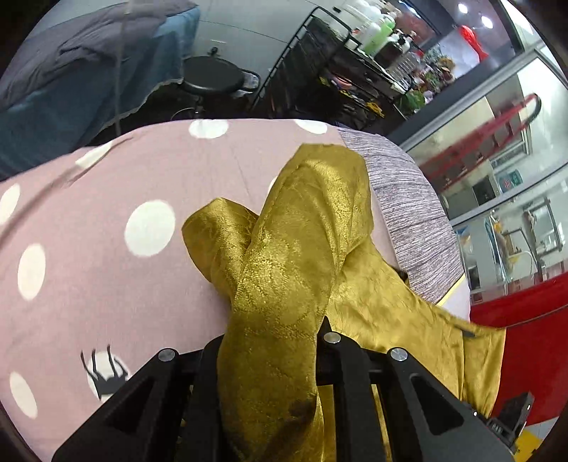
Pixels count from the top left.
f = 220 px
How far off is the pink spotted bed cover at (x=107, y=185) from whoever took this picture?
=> 20.3 cm.
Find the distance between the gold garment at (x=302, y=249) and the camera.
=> 8.8 cm.
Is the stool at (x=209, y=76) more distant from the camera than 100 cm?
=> Nope.
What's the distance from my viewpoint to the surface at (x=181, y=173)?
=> 25.6 cm.
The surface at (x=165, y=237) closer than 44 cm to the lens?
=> Yep.
